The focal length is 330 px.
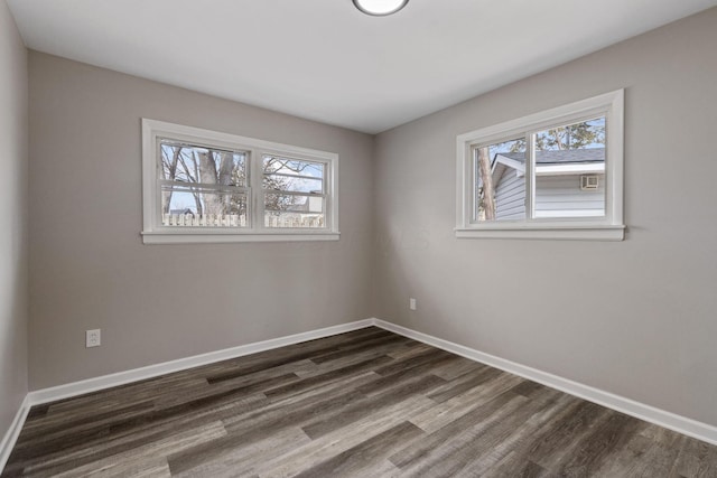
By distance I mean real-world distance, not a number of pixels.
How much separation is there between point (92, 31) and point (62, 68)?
0.52m

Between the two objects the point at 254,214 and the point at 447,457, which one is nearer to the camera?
the point at 447,457

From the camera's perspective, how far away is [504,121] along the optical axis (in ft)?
9.34

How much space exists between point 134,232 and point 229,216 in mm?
783

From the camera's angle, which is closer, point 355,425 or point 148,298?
point 355,425

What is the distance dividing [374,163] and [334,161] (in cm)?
60

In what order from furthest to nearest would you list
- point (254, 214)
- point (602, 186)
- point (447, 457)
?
point (254, 214) → point (602, 186) → point (447, 457)

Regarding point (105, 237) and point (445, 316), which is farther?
point (445, 316)

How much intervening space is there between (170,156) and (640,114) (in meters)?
3.52

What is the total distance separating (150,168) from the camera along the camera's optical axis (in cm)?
271

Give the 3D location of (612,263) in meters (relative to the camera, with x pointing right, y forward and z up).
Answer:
(1.72, 2.25, -0.17)

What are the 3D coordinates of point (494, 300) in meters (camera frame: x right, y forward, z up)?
(1.21, 2.95, -0.55)

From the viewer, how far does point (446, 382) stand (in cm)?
264

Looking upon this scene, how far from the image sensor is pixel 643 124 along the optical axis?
2109mm

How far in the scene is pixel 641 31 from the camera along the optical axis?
2.09 m

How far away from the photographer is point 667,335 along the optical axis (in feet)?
6.70

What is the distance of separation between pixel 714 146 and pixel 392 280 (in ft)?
9.36

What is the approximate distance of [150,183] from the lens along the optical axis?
8.86 feet

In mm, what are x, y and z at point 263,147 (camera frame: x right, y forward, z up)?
(-949, 3332, 921)

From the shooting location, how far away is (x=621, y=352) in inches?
87.6

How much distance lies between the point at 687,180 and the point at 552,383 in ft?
5.35

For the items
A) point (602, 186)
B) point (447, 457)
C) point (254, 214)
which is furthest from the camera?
point (254, 214)

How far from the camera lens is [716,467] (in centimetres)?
168
